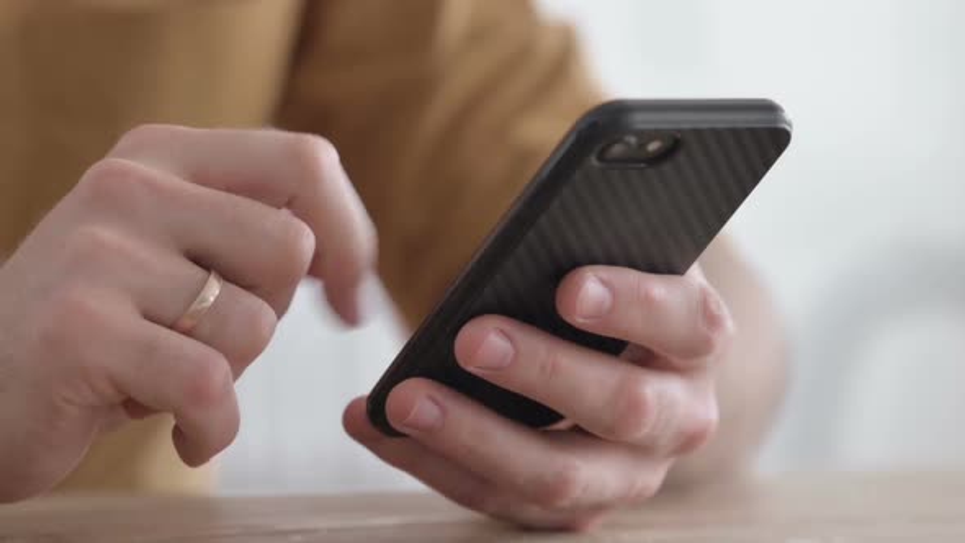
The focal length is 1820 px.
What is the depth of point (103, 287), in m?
0.474
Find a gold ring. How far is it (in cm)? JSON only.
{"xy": [200, 305], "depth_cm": 48.4}
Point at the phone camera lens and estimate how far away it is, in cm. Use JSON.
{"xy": [638, 149], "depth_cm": 46.5}
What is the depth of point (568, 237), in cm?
48.7
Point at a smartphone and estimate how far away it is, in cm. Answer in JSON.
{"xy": [597, 221], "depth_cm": 48.5}
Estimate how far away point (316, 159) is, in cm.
51.8
